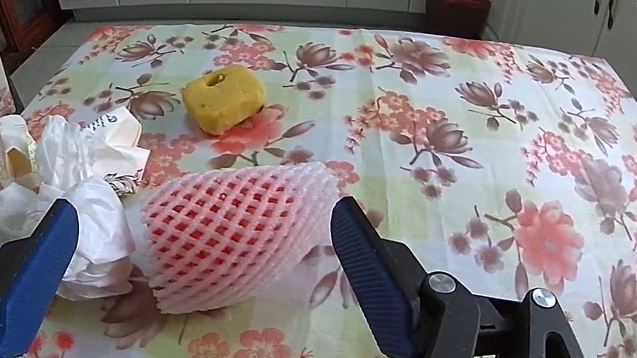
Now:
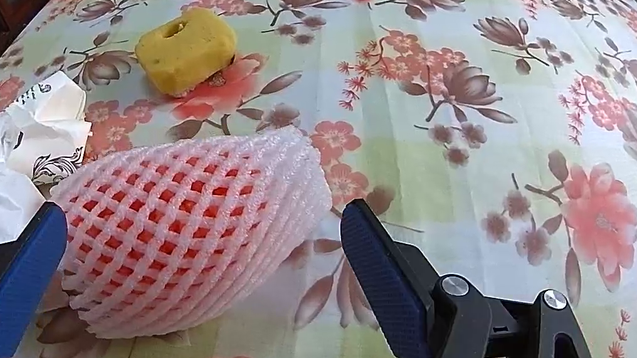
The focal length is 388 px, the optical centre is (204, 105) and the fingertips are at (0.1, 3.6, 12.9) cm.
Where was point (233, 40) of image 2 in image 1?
[263, 93]
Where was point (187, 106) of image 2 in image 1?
[224, 143]
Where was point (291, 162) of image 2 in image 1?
[319, 184]
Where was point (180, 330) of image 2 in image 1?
[229, 304]
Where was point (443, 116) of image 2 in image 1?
[423, 161]
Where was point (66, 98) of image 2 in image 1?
[128, 129]
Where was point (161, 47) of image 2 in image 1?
[207, 94]
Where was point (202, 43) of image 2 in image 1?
[240, 94]
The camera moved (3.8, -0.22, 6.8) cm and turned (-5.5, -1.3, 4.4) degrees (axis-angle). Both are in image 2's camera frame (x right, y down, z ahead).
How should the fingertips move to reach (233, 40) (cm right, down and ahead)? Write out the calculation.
Same point in image 1: (263, 93)
Lens distortion: small
With the camera's turn undone = (263, 93) rotated by (5.5, 1.3, -4.4) degrees = (270, 51)
Parallax in x = 270 - 233 = 37 px
Pixels from centre = 270 - 204 = 66 px
Depth = (focal length * move right - pixels from centre * move ahead) / parallax = (388 * 3.8 - 66 * 6.8) / 37 = (1474.4 - 448.8) / 37 = 1025.6 / 37 = 27.7 cm
Right of the camera = (x - centre x) * depth / focal length = (233 - 204) * 27.7 / 388 = 2.1 cm
Down from the camera = (y - centre y) * depth / focal length = (40 - 105) * 27.7 / 388 = -4.6 cm
From the fingertips = (right, down, depth) - fingertips = (2.1, -4.6, 27.7) - (0.1, 3.6, 12.9) = (2.0, -8.2, 14.8) cm
Would closing now pinch that exact spot? no
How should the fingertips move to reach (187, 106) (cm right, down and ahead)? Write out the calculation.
Same point in image 1: (224, 143)
Lens distortion: small
With the camera's turn undone = (224, 143) rotated by (5.5, 1.3, -4.4) degrees = (234, 104)
Parallax in x = 234 - 187 = 47 px
Pixels from centre = 234 - 204 = 30 px
Depth = (focal length * move right - pixels from centre * move ahead) / parallax = (388 * 3.8 - 30 * 6.8) / 47 = (1474.4 - 204) / 47 = 1270.4 / 47 = 27.0 cm
Right of the camera = (x - centre x) * depth / focal length = (187 - 204) * 27.0 / 388 = -1.2 cm
Down from the camera = (y - centre y) * depth / focal length = (106 - 105) * 27.0 / 388 = 0.1 cm
From the fingertips = (right, down, depth) - fingertips = (-1.2, 0.1, 27.0) - (0.1, 3.6, 12.9) = (-1.3, -3.5, 14.1) cm
Would closing now pinch that exact spot? no
